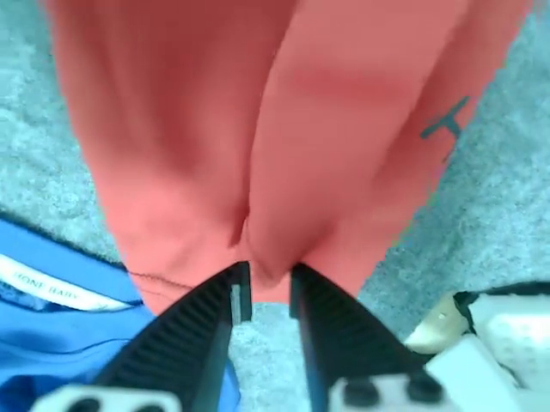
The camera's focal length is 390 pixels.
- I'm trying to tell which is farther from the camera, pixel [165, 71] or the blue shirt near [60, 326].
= blue shirt near [60, 326]
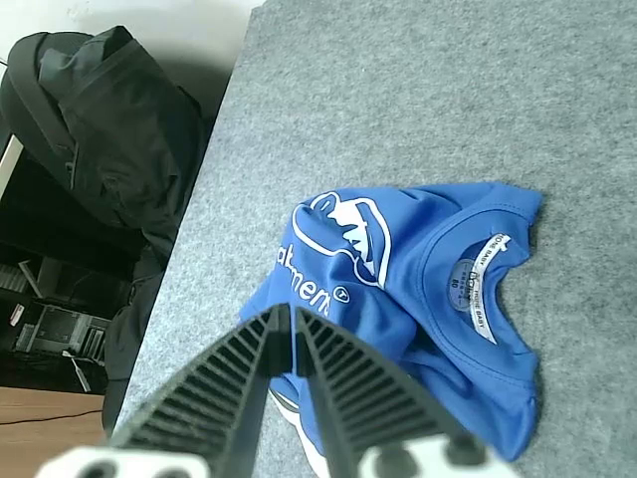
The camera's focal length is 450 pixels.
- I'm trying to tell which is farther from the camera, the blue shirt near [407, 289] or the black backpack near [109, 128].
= black backpack
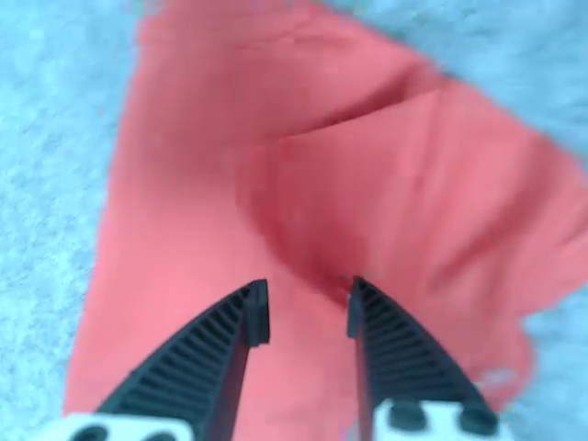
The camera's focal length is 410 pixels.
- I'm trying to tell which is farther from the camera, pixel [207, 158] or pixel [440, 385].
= pixel [207, 158]
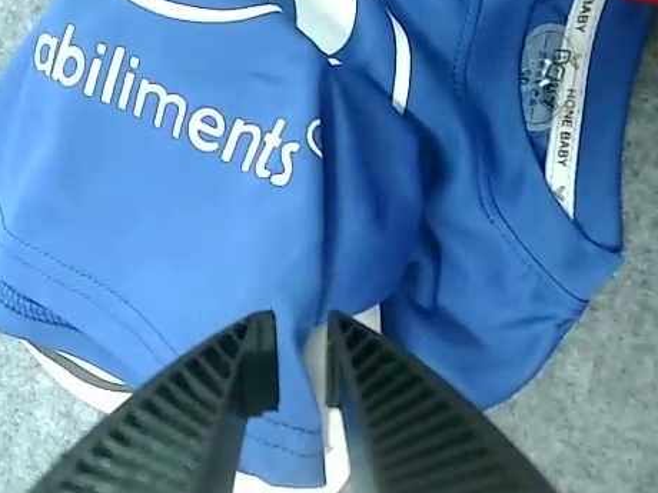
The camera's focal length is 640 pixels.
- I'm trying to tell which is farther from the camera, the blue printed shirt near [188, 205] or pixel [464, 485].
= blue printed shirt near [188, 205]
